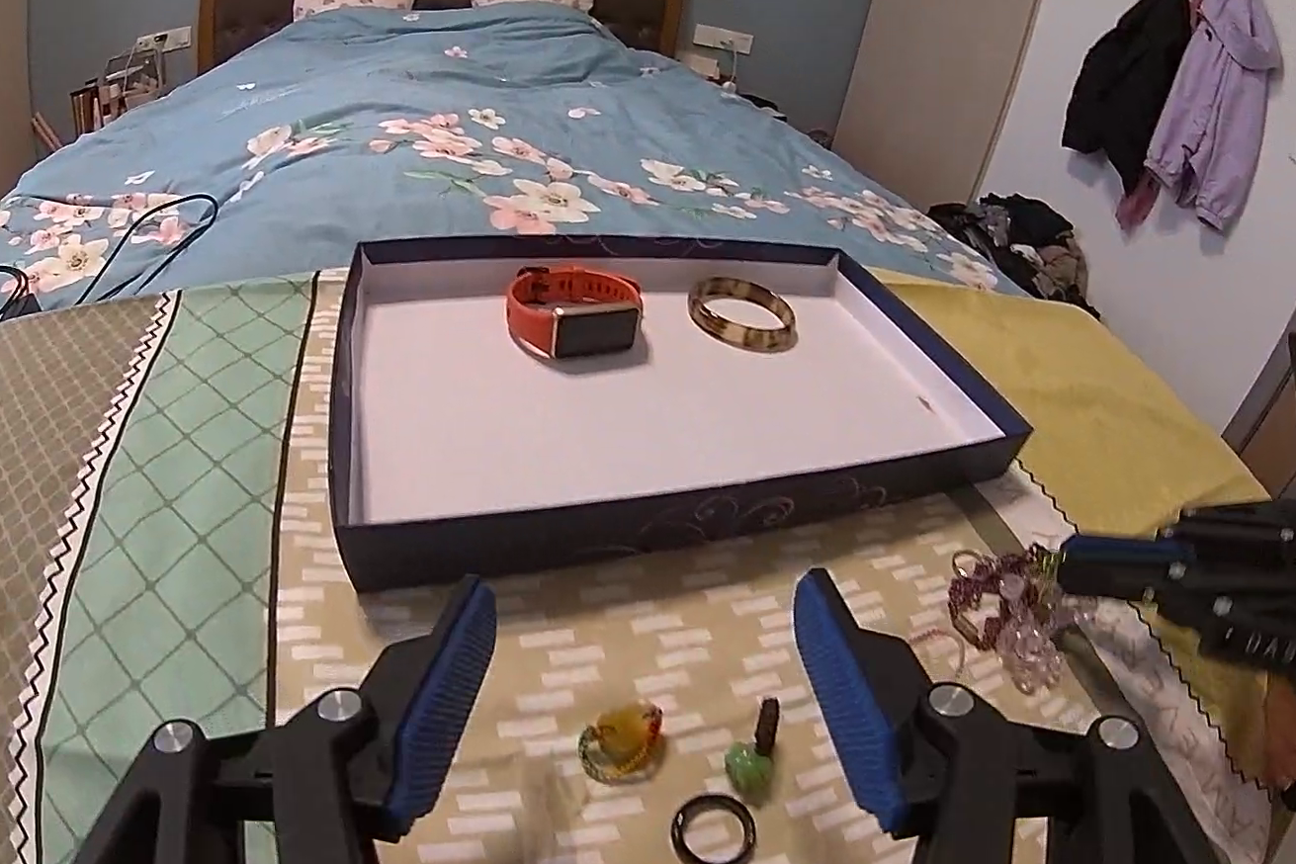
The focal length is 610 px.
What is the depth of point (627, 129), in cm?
102.9
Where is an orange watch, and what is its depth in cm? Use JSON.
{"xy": [564, 313], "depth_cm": 26.1}
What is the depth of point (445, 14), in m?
1.504
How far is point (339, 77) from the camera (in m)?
0.887
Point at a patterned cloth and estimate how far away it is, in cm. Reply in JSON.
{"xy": [130, 519], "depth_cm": 16.1}
